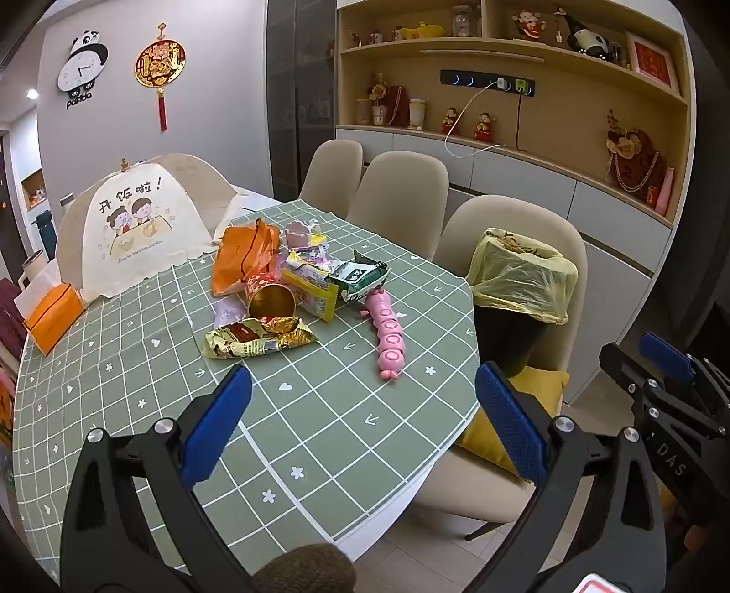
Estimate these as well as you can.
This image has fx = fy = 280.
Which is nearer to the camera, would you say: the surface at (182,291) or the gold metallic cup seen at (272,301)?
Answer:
the gold metallic cup seen at (272,301)
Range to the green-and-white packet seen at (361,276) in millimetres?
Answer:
around 378mm
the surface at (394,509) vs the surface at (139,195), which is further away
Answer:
the surface at (139,195)
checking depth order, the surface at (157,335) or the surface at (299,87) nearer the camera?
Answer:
the surface at (157,335)
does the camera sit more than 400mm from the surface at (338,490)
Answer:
no
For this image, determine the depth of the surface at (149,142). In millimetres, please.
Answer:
around 1273mm
